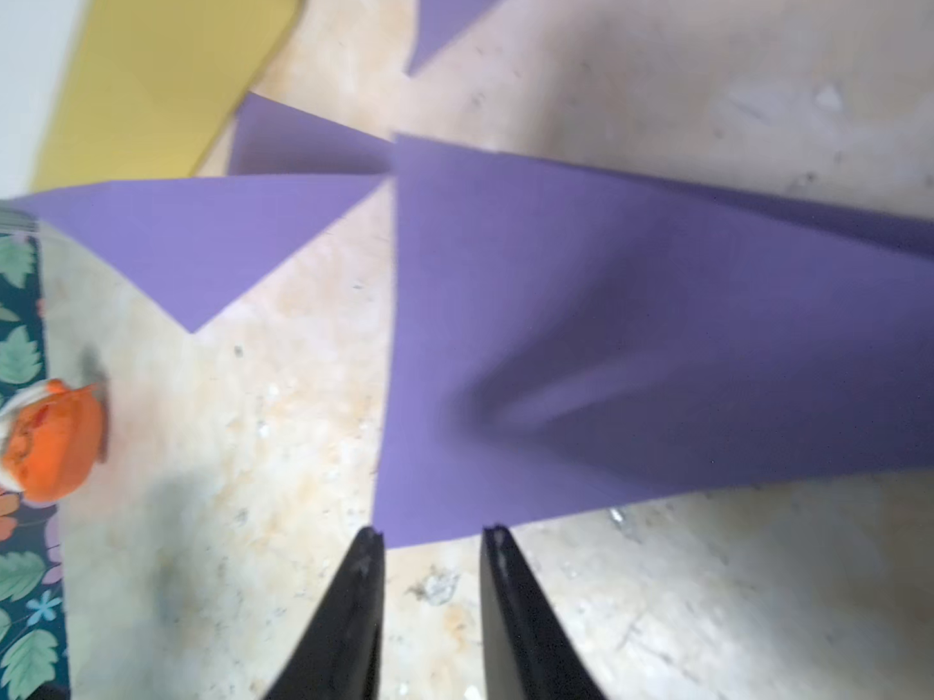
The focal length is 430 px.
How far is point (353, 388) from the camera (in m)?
0.183
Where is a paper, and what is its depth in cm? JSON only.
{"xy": [646, 341], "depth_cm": 11.0}
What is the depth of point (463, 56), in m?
0.149
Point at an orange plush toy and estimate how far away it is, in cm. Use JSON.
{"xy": [41, 441], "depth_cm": 35.6}
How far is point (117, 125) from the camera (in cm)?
23.1
